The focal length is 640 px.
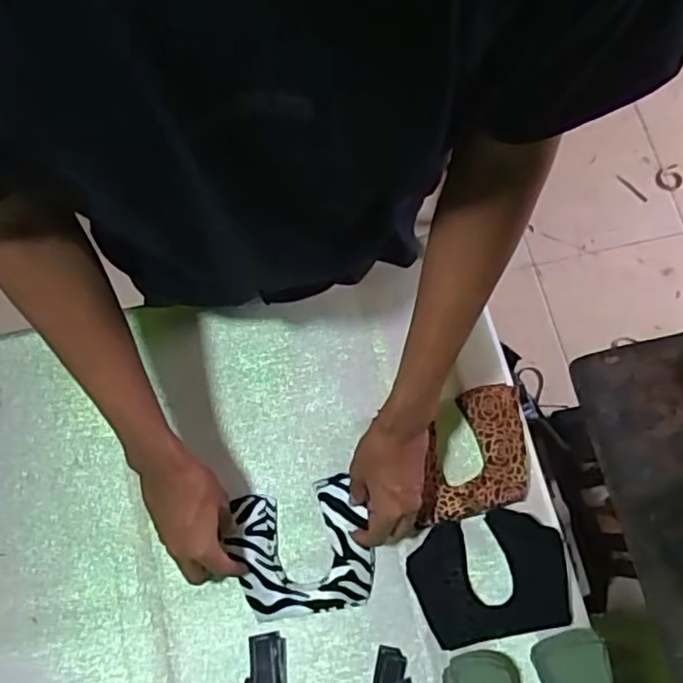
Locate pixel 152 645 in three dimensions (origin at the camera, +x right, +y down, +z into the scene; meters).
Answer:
(-0.195, 0.312, 0.663)

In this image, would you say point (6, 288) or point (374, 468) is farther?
point (374, 468)

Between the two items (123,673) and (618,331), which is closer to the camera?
(123,673)

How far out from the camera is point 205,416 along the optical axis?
29.35 inches

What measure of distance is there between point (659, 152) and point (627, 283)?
1.178 feet

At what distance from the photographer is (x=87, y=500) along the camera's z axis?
709 millimetres

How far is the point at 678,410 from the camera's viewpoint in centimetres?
74.3

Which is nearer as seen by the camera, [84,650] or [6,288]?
[6,288]

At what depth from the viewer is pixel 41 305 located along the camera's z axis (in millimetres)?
499

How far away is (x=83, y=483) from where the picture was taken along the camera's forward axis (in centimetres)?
71.5

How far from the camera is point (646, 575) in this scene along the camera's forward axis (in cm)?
70.5

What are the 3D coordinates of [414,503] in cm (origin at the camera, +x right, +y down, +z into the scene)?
(6.8, 15.2, 60.7)

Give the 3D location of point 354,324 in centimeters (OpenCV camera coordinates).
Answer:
(1.5, -1.9, 75.4)

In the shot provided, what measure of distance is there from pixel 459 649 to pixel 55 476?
1.550 feet

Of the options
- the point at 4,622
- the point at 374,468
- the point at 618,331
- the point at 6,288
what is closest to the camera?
the point at 6,288

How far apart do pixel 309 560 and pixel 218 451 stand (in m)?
0.16

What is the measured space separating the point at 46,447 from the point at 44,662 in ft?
0.72

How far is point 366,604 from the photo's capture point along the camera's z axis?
26.66 inches

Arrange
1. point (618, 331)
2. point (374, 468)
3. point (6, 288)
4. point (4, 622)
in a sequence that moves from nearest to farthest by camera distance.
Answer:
point (6, 288)
point (374, 468)
point (4, 622)
point (618, 331)

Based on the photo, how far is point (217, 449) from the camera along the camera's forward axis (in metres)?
0.74

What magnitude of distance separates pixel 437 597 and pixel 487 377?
0.24 metres

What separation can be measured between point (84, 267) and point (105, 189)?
0.625 ft

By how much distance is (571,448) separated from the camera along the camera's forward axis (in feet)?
4.59
